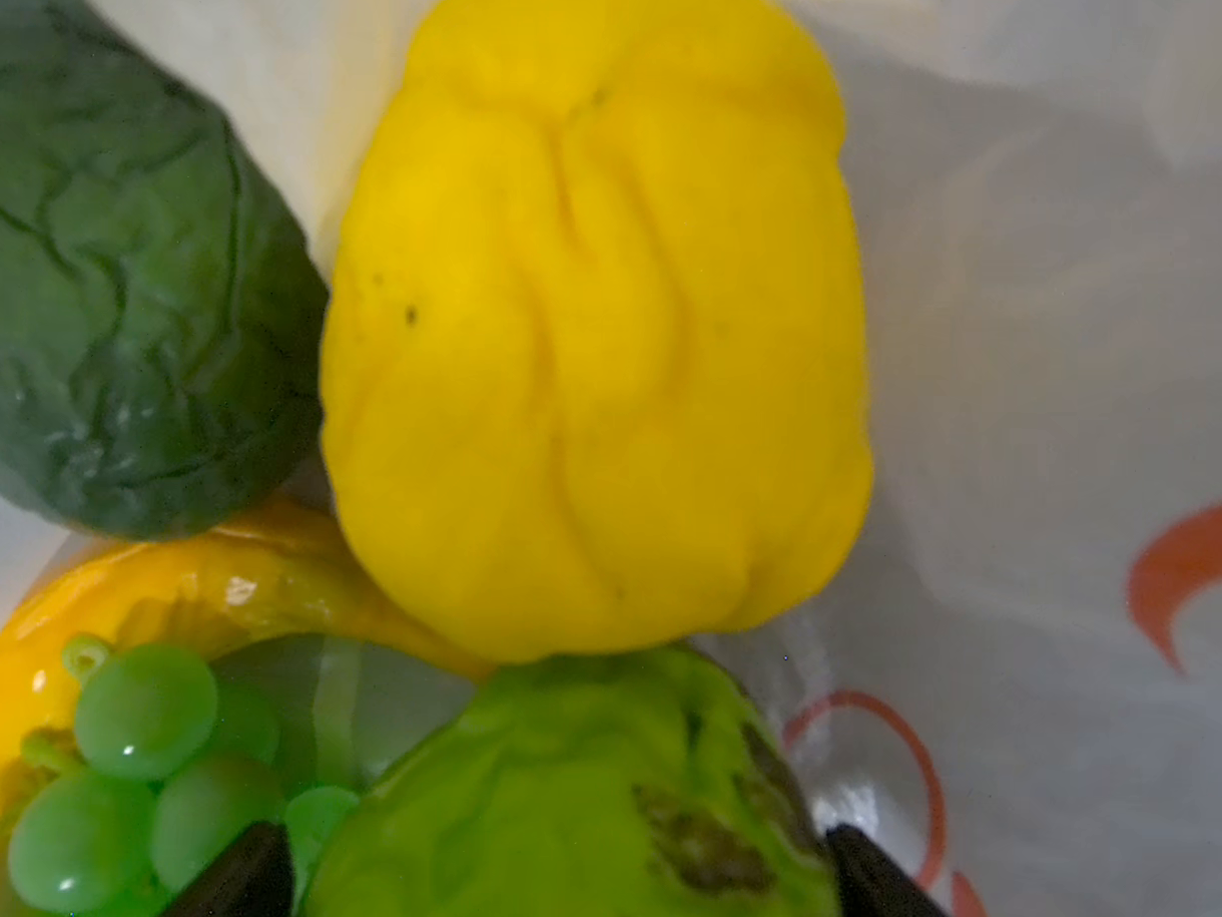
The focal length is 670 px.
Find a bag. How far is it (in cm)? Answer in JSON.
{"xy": [1168, 674], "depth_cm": 9.8}
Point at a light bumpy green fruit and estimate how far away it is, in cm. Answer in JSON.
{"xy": [573, 900], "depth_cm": 6.0}
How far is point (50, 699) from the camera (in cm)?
11.5
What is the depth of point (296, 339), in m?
0.091
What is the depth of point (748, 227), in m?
0.066
